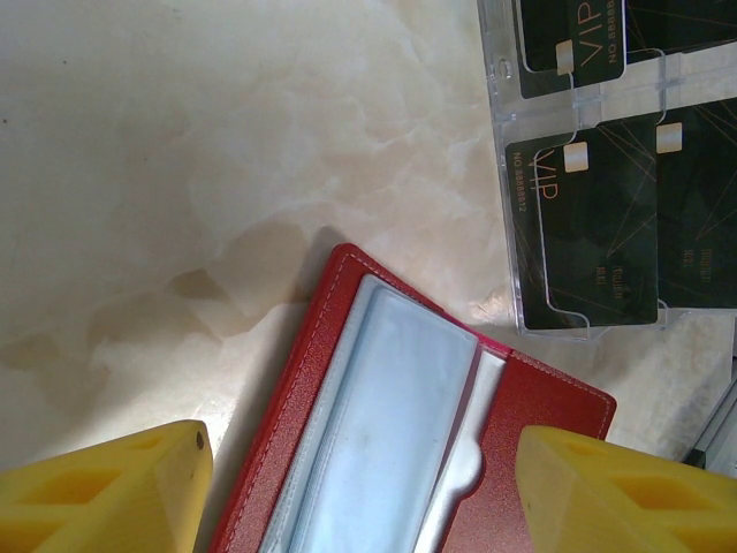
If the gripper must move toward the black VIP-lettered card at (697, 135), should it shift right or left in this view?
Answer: right
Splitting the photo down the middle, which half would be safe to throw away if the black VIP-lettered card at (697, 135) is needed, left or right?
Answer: left
